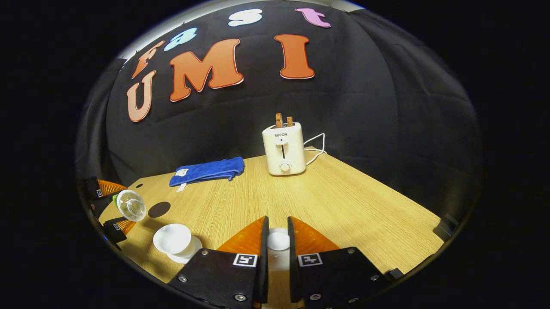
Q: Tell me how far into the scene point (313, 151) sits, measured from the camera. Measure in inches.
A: Estimated at 24.9 in.
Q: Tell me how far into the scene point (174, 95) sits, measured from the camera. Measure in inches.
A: Estimated at 18.2 in.
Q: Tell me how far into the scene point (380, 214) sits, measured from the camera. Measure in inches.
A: Estimated at 7.0 in.
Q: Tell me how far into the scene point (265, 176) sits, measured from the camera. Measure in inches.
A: Estimated at 18.4 in.
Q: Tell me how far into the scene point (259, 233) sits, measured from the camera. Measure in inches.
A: Estimated at 4.1 in.
